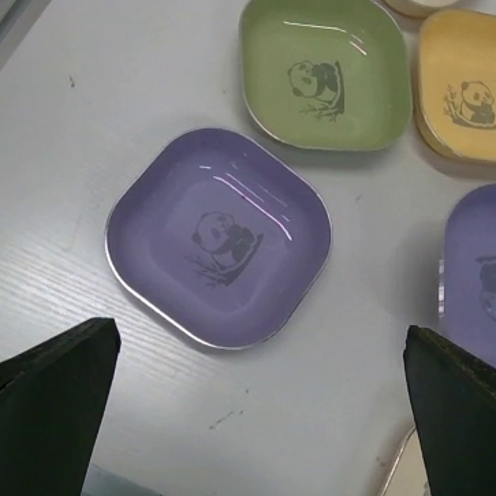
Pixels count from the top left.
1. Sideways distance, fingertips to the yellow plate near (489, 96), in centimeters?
Right 20 centimeters.
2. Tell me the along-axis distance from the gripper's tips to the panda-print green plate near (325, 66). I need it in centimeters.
About 35 centimeters.
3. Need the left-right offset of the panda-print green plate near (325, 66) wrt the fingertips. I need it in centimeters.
Right 4 centimeters.
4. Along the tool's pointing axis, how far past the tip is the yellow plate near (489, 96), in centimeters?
About 37 centimeters.
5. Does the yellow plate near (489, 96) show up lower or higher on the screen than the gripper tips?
Higher.
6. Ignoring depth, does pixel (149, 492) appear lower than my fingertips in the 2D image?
Yes.
